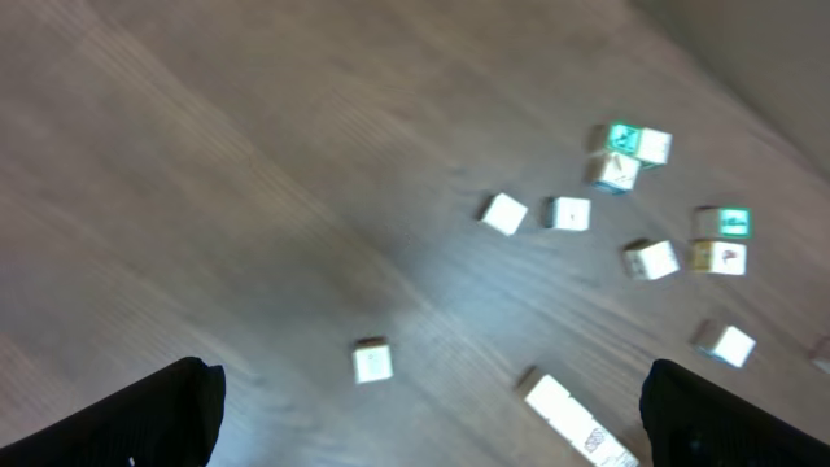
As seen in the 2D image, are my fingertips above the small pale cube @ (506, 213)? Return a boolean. false
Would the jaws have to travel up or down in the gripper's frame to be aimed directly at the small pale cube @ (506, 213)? down
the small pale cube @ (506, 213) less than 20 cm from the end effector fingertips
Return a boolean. false
